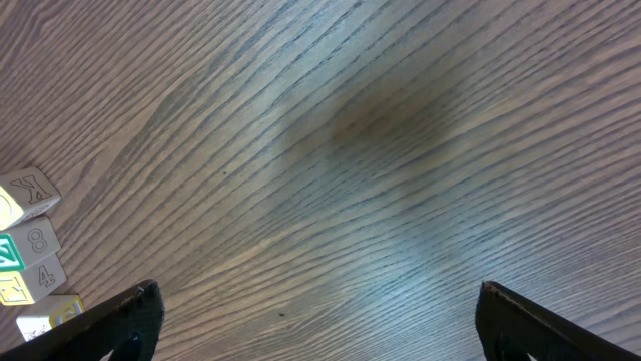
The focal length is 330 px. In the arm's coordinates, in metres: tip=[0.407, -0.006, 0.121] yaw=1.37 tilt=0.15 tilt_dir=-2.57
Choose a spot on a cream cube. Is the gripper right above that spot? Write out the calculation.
Cream cube: pixel (58, 307)
Going straight down, the gripper lands at: (338, 170)
Gap right in the image ~ -0.228 m
Gap up in the image ~ -0.124 m
Image right, in the arm's axes = (cos(yaw), sin(yaw)) = (cos(1.37), sin(1.37)) = (0.199, 0.980)
Image up, in the arm's axes = (-sin(yaw), cos(yaw)) = (-0.980, 0.199)
Move = gap right * image right + gap up * image up = -0.228 * (0.199, 0.980) + (-0.124) * (-0.980, 0.199) = (0.076, -0.248) m
New position = tip + move = (0.407, -0.006) + (0.076, -0.248) = (0.483, -0.254) m
Length of the move = sqrt(0.076**2 + (-0.248)**2) = 0.259 m
Lined up (within 0.02 m)? 0.259 >= 0.02, so no
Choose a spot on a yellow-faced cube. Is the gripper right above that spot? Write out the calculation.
Yellow-faced cube: pixel (30, 284)
Going straight down, the gripper lands at: (338, 170)
Gap right in the image ~ -0.234 m
Gap up in the image ~ -0.095 m
Image right, in the arm's axes = (cos(yaw), sin(yaw)) = (cos(1.37), sin(1.37)) = (0.199, 0.980)
Image up, in the arm's axes = (-sin(yaw), cos(yaw)) = (-0.980, 0.199)
Move = gap right * image right + gap up * image up = -0.234 * (0.199, 0.980) + (-0.095) * (-0.980, 0.199) = (0.047, -0.248) m
New position = tip + move = (0.407, -0.006) + (0.047, -0.248) = (0.454, -0.254) m
Length of the move = sqrt(0.047**2 + (-0.248)**2) = 0.252 m
Lined up (within 0.02 m)? 0.252 >= 0.02, so no
